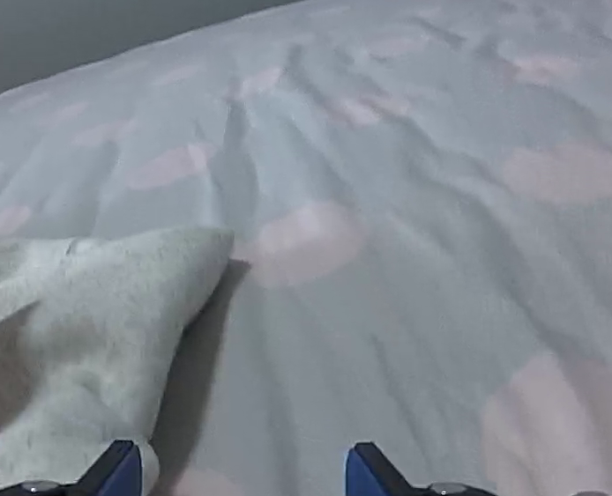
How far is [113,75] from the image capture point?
2.944 feet

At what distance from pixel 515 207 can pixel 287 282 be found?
0.122 m

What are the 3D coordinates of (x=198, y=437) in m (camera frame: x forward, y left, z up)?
(0.231, 0.039, -0.069)

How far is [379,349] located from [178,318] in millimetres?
81

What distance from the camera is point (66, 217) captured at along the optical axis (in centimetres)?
45.0

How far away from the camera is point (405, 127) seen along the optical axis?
0.448 meters

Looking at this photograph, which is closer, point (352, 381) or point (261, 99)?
point (352, 381)

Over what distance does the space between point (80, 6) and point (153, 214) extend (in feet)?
5.184

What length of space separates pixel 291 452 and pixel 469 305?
9.8cm

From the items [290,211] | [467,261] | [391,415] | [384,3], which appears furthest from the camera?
[384,3]

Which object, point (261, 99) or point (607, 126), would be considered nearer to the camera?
point (607, 126)

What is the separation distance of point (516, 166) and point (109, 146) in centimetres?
37.0

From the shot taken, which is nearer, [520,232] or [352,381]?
[352,381]

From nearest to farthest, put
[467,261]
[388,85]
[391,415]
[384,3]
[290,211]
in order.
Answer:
[391,415] < [467,261] < [290,211] < [388,85] < [384,3]

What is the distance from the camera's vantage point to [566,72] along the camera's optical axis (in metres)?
0.486

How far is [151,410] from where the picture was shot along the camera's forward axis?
21.8cm

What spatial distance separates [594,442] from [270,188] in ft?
0.869

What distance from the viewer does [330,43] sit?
73.3 centimetres

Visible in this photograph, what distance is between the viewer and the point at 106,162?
53.9 cm

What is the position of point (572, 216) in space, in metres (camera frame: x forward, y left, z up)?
(0.307, -0.132, 0.017)

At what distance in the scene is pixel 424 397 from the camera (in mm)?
226

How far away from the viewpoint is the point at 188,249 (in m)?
0.294

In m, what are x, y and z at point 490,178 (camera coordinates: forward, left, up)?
(0.358, -0.103, 0.040)
